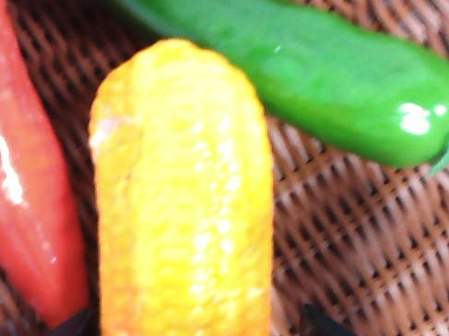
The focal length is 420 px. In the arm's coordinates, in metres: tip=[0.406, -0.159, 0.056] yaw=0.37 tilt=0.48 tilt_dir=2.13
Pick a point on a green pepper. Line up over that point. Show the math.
Green pepper: pixel (371, 93)
Where the gripper would land: (202, 318)
Error right in the picture ≈ 0.045 m
Error up in the picture ≈ 0.059 m
Picture right, in the arm's axes = (cos(yaw), sin(yaw)) = (cos(0.37), sin(0.37)) = (0.932, 0.362)
Picture up, in the arm's axes = (-sin(yaw), cos(yaw)) = (-0.362, 0.932)
Move = error right * picture right + error up * picture up = 0.045 * (0.932, 0.362) + 0.059 * (-0.362, 0.932) = (0.021, 0.071) m
Target = tip + move = (0.406, -0.159) + (0.021, 0.071) = (0.427, -0.088) m
Distance to move = sqrt(0.021^2 + 0.071^2) = 0.074 m
Already lined up (within 0.02 m)? 0.074 >= 0.02, so no
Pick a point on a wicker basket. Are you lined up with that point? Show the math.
Wicker basket: pixel (383, 245)
Where the gripper would land: (202, 318)
Error right in the picture ≈ 0.060 m
Error up in the picture ≈ 0.022 m
Picture right, in the arm's axes = (cos(yaw), sin(yaw)) = (cos(0.37), sin(0.37)) = (0.932, 0.362)
Picture up, in the arm's axes = (-sin(yaw), cos(yaw)) = (-0.362, 0.932)
Move = error right * picture right + error up * picture up = 0.060 * (0.932, 0.362) + 0.022 * (-0.362, 0.932) = (0.048, 0.042) m
Target = tip + move = (0.406, -0.159) + (0.048, 0.042) = (0.454, -0.117) m
Distance to move = sqrt(0.048^2 + 0.042^2) = 0.064 m
Lined up (within 0.02 m)? 0.064 >= 0.02, so no
